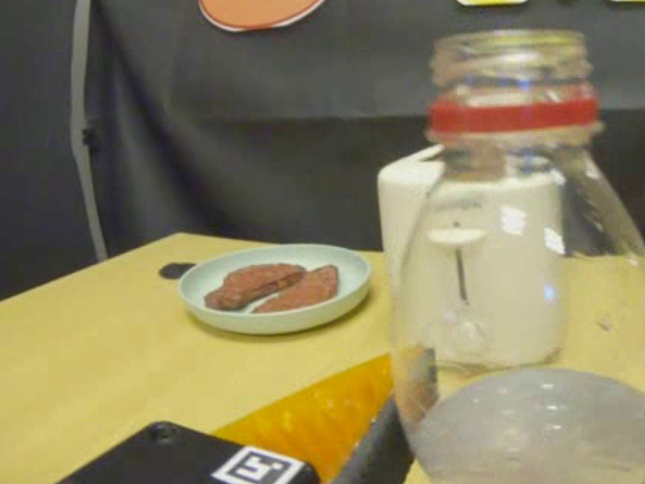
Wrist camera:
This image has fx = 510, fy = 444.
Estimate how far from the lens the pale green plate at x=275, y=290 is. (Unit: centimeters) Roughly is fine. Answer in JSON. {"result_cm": 54}
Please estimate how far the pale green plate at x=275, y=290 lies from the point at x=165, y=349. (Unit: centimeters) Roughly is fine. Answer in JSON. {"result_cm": 15}
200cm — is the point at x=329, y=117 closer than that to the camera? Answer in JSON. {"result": true}
